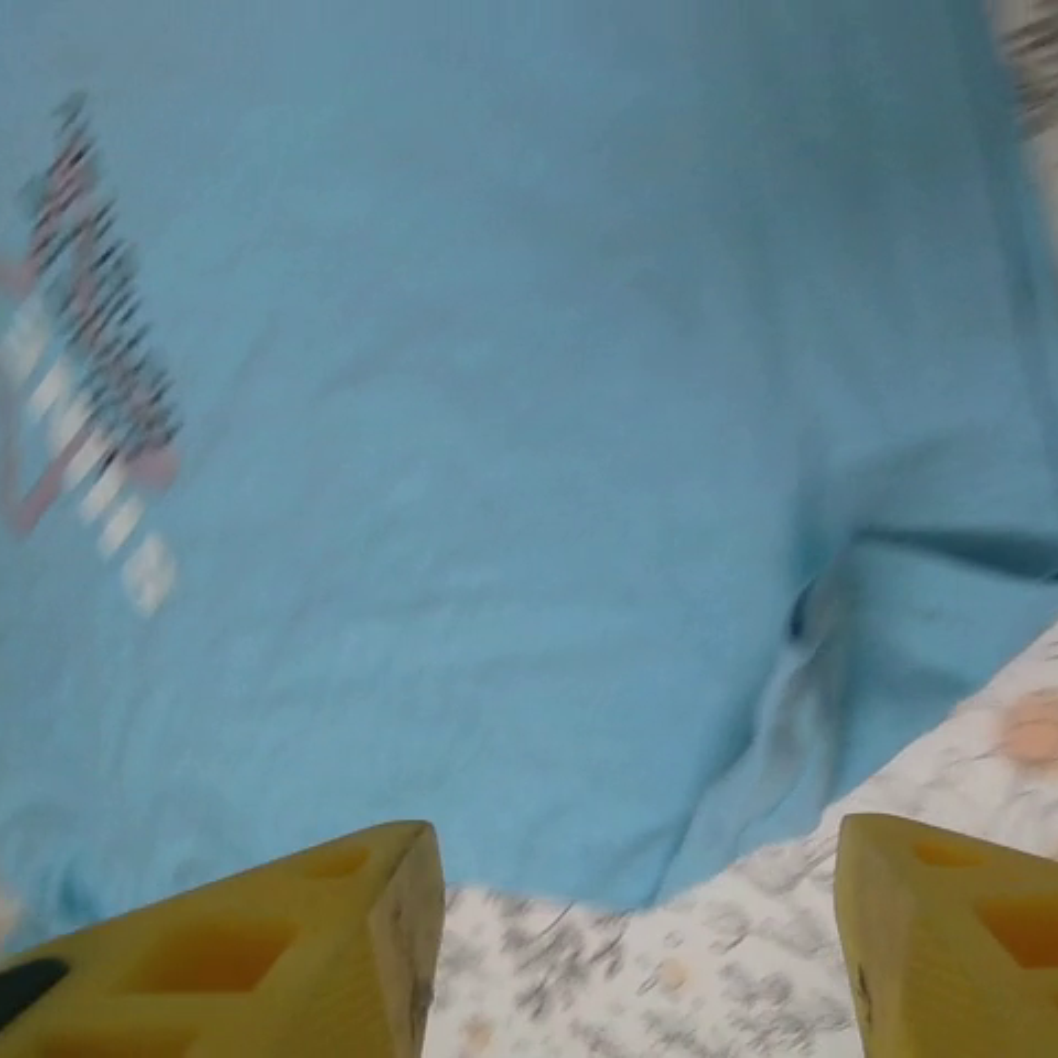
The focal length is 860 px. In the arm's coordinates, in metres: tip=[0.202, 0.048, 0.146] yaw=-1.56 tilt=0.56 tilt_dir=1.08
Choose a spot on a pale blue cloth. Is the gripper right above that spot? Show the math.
Pale blue cloth: pixel (618, 358)
Going straight down, the gripper lands at: (899, 583)
Gap right in the image ≈ -0.076 m
Gap up in the image ≈ 0.056 m
Image right, in the arm's axes = (cos(yaw), sin(yaw)) = (cos(-1.56), sin(-1.56)) = (0.011, -1.000)
Image up, in the arm's axes = (-sin(yaw), cos(yaw)) = (1.000, 0.011)
Move = gap right * image right + gap up * image up = -0.076 * (0.011, -1.000) + 0.056 * (1.000, 0.011) = (0.055, 0.077) m
Goal = tip + move = (0.202, 0.048) + (0.055, 0.077) = (0.257, 0.125) m
Length of the move = sqrt(0.055^2 + 0.077^2) = 0.095 m
Lined up (within 0.02 m)? 0.095 >= 0.02, so no
